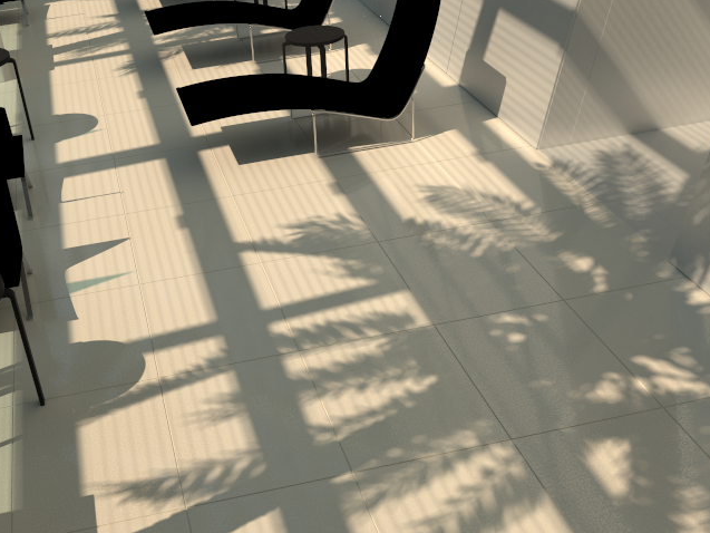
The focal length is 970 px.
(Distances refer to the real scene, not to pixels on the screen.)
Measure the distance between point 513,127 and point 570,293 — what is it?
2.67 m

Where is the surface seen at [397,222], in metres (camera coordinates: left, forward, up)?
(-0.29, 7.00, 0.30)

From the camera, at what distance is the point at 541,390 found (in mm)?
5178

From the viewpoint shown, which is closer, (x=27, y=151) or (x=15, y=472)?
(x=15, y=472)

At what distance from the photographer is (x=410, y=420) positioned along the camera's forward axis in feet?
16.4

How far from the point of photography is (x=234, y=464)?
4.73m

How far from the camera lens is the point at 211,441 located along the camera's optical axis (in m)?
4.90

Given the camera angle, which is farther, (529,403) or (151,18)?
(151,18)

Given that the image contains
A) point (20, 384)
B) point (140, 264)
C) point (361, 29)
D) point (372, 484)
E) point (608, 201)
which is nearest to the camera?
point (372, 484)

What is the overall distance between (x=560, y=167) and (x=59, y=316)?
3.92m

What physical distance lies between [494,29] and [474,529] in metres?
5.55

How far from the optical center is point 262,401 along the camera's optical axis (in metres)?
5.19

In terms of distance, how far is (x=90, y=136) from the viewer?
8808 millimetres

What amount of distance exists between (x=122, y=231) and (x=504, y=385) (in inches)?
128

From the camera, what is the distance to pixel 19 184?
7950 mm

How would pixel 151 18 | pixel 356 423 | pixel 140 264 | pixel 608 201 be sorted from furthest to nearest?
pixel 151 18 → pixel 608 201 → pixel 140 264 → pixel 356 423

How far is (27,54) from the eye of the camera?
36.7 feet

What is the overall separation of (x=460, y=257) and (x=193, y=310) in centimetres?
179

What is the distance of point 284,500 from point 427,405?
101 cm

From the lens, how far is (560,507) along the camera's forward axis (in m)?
4.39

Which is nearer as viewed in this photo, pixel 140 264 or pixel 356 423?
pixel 356 423

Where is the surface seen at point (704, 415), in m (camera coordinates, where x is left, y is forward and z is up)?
(-1.75, 4.94, -0.75)

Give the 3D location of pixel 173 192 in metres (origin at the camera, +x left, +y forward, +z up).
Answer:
(1.42, 7.65, 0.57)
